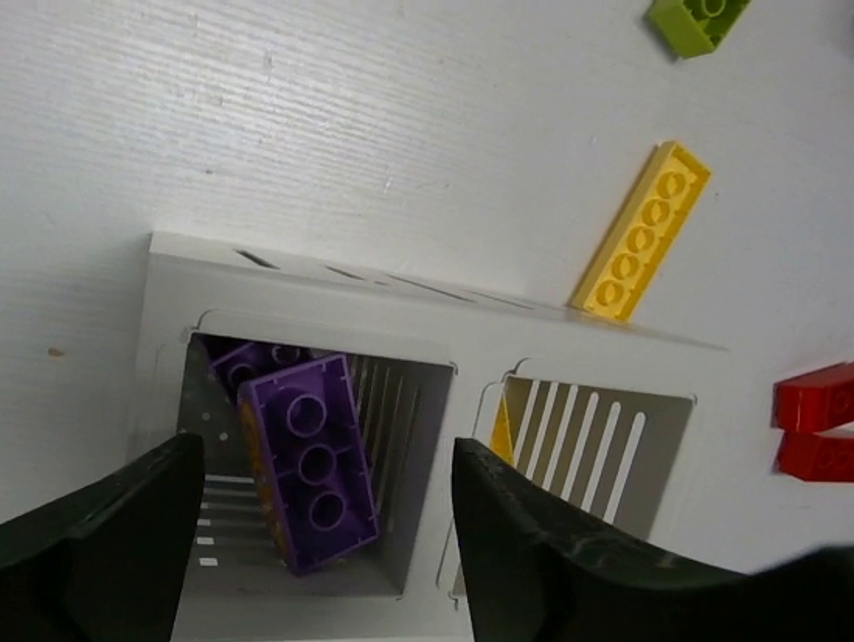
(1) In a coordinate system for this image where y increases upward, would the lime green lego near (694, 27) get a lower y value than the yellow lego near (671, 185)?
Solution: no
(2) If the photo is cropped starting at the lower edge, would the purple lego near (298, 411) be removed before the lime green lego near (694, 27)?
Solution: yes
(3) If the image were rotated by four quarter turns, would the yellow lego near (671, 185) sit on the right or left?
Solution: right
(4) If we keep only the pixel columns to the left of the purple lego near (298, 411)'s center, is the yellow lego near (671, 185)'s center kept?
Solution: no
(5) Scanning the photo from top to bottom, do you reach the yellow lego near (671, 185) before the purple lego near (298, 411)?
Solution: yes
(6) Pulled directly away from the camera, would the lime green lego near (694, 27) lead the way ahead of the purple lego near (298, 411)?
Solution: yes
